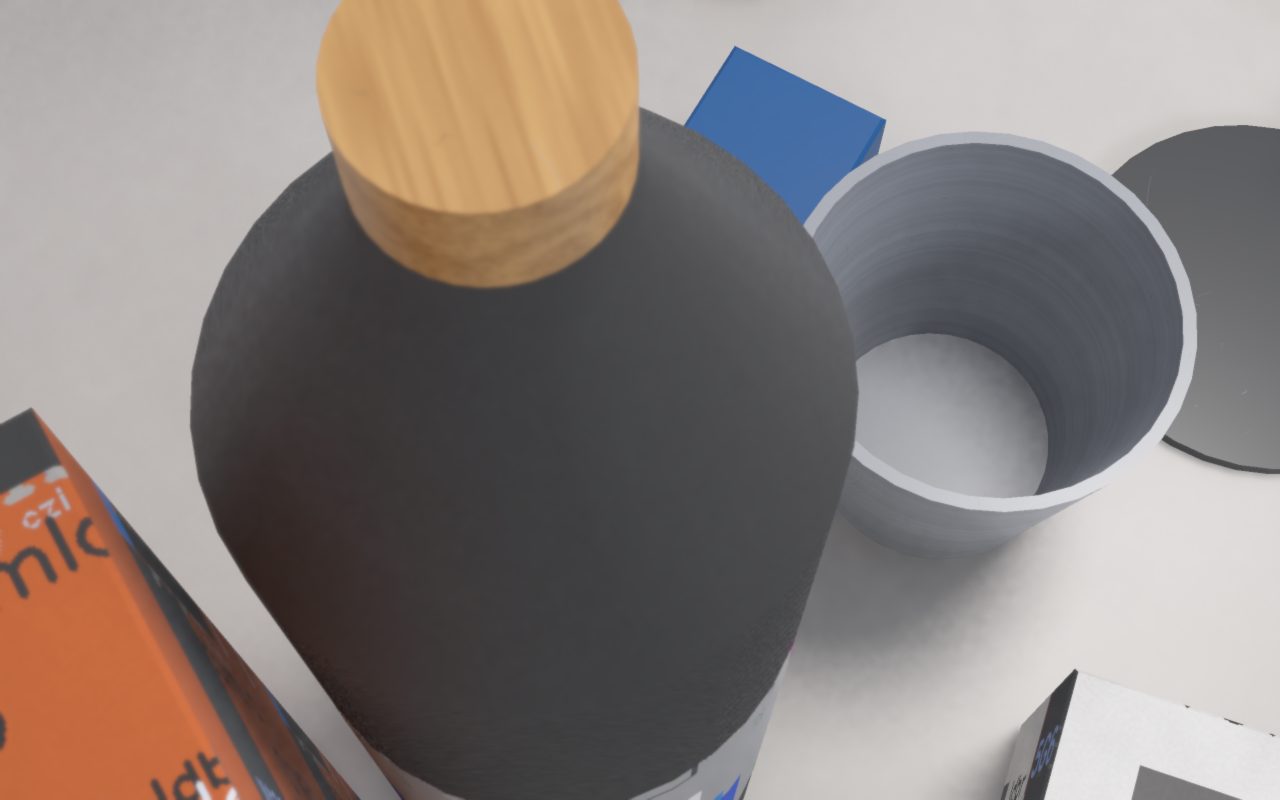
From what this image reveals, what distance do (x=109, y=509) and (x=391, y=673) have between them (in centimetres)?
3.9

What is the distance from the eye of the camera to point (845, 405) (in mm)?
243

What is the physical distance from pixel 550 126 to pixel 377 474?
0.180 feet

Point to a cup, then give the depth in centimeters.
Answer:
(998, 336), 49.1 centimeters

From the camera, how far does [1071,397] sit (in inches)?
18.66

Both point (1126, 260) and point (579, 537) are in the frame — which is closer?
point (579, 537)

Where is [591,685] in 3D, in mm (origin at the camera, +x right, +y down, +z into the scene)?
(-6, 35, 230)

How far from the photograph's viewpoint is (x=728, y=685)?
0.859ft

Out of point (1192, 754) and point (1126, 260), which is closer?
point (1192, 754)

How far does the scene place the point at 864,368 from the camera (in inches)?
19.51

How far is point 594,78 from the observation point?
0.174m

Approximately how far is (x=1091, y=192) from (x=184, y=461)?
23.8 cm

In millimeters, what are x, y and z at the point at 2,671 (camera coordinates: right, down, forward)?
(-65, 28, 192)

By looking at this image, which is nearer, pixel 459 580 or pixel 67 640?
pixel 67 640

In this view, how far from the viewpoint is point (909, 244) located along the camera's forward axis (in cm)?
46.2

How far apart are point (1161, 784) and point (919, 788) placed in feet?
0.251

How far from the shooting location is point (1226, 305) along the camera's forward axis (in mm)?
502

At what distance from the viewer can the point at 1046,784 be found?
39.8 centimetres
